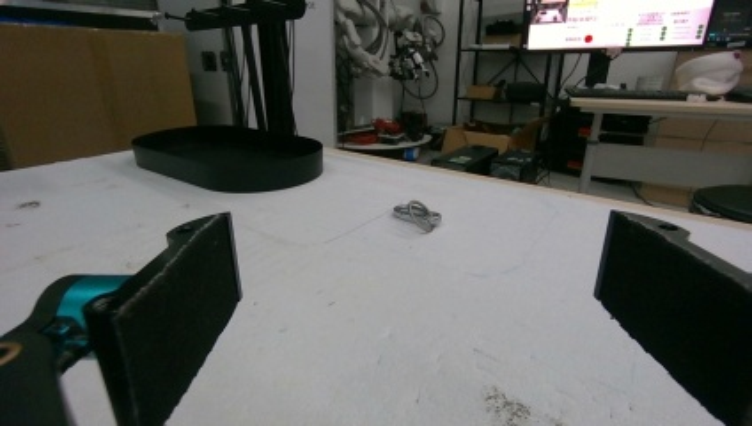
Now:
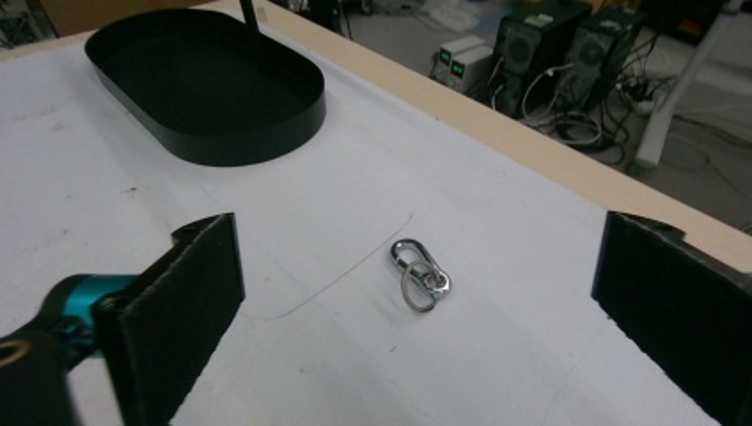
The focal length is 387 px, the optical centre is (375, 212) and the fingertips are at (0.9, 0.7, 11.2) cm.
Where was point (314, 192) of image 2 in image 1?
[328, 197]
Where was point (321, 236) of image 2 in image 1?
[341, 212]
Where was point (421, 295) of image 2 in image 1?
[420, 227]
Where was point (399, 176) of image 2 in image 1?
[388, 187]
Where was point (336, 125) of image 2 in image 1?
[332, 172]
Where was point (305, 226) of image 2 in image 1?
[327, 209]
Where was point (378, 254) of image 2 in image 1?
[385, 216]
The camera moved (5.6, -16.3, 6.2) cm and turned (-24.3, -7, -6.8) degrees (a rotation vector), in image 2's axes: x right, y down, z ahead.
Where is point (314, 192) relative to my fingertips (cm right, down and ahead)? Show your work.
In image 1: (328, 197)
Lens distortion: small
With the camera's turn undone = (328, 197) rotated by (24.3, 7, 6.8) degrees = (386, 16)
Disparity in y = 16 - 192 = -176 px
Pixels from centre = 16 - 212 = -196 px
Depth = (focal length × move down - pixels from centre × move ahead) / disparity = (387 × (-16.3) - (-196) × 6.2) / (-176) = (-6308.1 - (-1215.2)) / (-176) = -5092.9 / (-176) = 28.9 cm
Right of the camera = (x - centre x) × depth / focal length = (314 - 375) × 28.9 / 387 = -4.6 cm
Down from the camera = (y - centre y) × depth / focal length = (192 - 212) × 28.9 / 387 = -1.5 cm
Offset = (right, down, depth) - fingertips = (-4.6, -1.5, 28.9) - (0.9, 0.7, 11.2) = (-5.5, -2.2, 17.7) cm
Would closing now pinch that exact spot? no
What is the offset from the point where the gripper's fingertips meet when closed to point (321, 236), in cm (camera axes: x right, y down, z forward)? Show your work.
In image 1: (341, 212)
Lens distortion: small
With the camera's turn undone = (341, 212) rotated by (24.3, 7, 6.8) degrees = (399, 36)
Disparity in y = 36 - 236 = -200 px
Pixels from centre = 36 - 212 = -176 px
Depth = (focal length × move down - pixels from centre × move ahead) / disparity = (387 × (-16.3) - (-176) × 6.2) / (-200) = (-6308.1 - (-1091.2)) / (-200) = -5216.9 / (-200) = 26.1 cm
Right of the camera = (x - centre x) × depth / focal length = (321 - 375) × 26.1 / 387 = -3.6 cm
Down from the camera = (y - centre y) × depth / focal length = (236 - 212) × 26.1 / 387 = 1.6 cm
Offset = (right, down, depth) - fingertips = (-3.6, 1.6, 26.1) - (0.9, 0.7, 11.2) = (-4.5, 0.9, 14.9) cm
Would closing now pinch that exact spot? no
